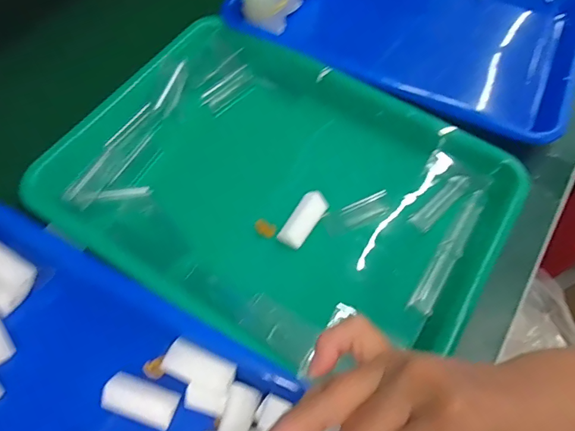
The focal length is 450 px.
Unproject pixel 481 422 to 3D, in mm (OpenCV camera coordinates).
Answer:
(69, 74, 160)

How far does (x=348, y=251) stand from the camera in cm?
35.1

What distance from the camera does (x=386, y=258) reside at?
34.6 centimetres

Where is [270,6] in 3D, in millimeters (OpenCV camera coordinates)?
(-15, -193, 415)

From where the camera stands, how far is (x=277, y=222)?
0.36 meters

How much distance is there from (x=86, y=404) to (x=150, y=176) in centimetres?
17.7

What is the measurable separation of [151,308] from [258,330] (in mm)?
73

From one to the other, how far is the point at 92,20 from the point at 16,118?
188 millimetres

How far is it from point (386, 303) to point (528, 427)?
16.7cm

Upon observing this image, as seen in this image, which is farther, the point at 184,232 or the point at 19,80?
the point at 19,80

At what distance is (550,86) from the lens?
43.1 cm

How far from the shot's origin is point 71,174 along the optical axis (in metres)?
0.36

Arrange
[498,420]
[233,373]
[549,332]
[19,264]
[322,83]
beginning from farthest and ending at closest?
1. [549,332]
2. [322,83]
3. [19,264]
4. [233,373]
5. [498,420]

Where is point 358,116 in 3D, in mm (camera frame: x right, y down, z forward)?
(63, -89, 402)

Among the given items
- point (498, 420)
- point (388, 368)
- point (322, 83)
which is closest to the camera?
point (498, 420)

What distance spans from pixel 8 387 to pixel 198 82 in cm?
28.3

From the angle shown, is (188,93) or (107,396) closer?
(107,396)

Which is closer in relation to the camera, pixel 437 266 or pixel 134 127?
pixel 437 266

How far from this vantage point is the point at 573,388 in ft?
0.64

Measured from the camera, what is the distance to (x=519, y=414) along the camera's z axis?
168 millimetres

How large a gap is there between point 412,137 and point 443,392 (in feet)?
0.86

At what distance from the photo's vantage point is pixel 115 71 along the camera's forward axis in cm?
68.8

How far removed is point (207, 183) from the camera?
38.6 cm
